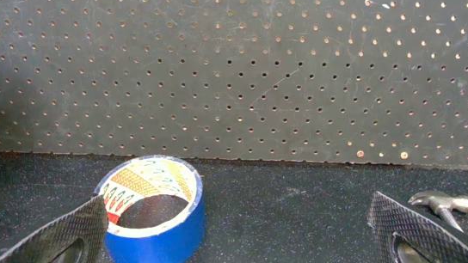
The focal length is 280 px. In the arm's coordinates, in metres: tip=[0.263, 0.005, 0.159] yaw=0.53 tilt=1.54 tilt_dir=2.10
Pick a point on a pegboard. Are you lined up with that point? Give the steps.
Pegboard: at (315, 57)
Going straight down, the gripper lands: below the image
Gap right in the image ≈ 0.076 m
Gap up in the image ≈ 0.217 m
Image right, in the arm's axes = (cos(yaw), sin(yaw)) = (cos(0.53), sin(0.53)) = (0.863, 0.506)
Image up, in the arm's axes = (-sin(yaw), cos(yaw)) = (-0.506, 0.863)
Move = gap right * image right + gap up * image up = 0.076 * (0.863, 0.506) + 0.217 * (-0.506, 0.863) = (-0.044, 0.226) m
Target = tip + move = (0.263, 0.005) + (-0.044, 0.226) = (0.219, 0.231) m
Length of the move = sqrt((-0.044)^2 + 0.226^2) = 0.230 m
Lined up (within 0.02 m)? 0.230 >= 0.02, so no
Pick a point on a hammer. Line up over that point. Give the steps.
Hammer: at (438, 199)
Going straight down, the gripper lands: below the image
Gap right in the image ≈ 0.187 m
Gap up in the image ≈ 0.119 m
Image right, in the arm's axes = (cos(yaw), sin(yaw)) = (cos(0.53), sin(0.53)) = (0.863, 0.506)
Image up, in the arm's axes = (-sin(yaw), cos(yaw)) = (-0.506, 0.863)
Move = gap right * image right + gap up * image up = 0.187 * (0.863, 0.506) + 0.119 * (-0.506, 0.863) = (0.101, 0.197) m
Target = tip + move = (0.263, 0.005) + (0.101, 0.197) = (0.364, 0.202) m
Length of the move = sqrt(0.101^2 + 0.197^2) = 0.221 m
Lined up before the move (within 0.02 m)? 0.221 >= 0.02, so no
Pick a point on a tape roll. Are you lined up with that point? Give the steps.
Tape roll: at (150, 176)
Going straight down, the gripper lands: below the image
Gap right in the image ≈ -0.086 m
Gap up in the image ≈ 0.130 m
Image right, in the arm's axes = (cos(yaw), sin(yaw)) = (cos(0.53), sin(0.53)) = (0.863, 0.506)
Image up, in the arm's axes = (-sin(yaw), cos(yaw)) = (-0.506, 0.863)
Move = gap right * image right + gap up * image up = -0.086 * (0.863, 0.506) + 0.130 * (-0.506, 0.863) = (-0.140, 0.069) m
Target = tip + move = (0.263, 0.005) + (-0.140, 0.069) = (0.123, 0.074) m
Length of the move = sqrt((-0.140)^2 + 0.069^2) = 0.156 m
Lined up (within 0.02 m)? 0.156 >= 0.02, so no
